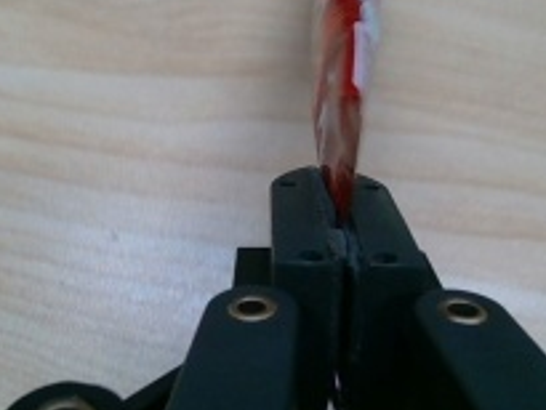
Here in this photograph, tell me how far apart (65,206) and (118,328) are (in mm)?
32

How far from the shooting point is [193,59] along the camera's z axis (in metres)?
0.16

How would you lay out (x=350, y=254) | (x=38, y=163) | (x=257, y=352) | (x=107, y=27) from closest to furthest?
1. (x=257, y=352)
2. (x=350, y=254)
3. (x=38, y=163)
4. (x=107, y=27)

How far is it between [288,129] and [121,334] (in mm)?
67

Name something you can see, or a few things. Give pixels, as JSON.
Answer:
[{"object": "red sachet", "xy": [344, 27]}]

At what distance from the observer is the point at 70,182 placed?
132mm

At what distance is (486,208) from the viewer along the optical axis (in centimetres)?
14.5

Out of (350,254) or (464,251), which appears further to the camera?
(464,251)

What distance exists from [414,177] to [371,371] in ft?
0.25

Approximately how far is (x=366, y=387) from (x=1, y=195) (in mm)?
91

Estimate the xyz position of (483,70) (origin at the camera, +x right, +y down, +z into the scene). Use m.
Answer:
(0.064, -0.041, 0.174)

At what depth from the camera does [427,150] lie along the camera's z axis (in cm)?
15.3

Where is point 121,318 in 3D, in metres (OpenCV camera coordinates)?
(-0.030, 0.023, 0.117)

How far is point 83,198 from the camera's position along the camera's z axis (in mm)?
130

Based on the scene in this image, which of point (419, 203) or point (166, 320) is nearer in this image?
point (166, 320)

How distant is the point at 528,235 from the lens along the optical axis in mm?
142

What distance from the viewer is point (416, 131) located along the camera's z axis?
0.513ft

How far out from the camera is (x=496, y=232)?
0.465ft
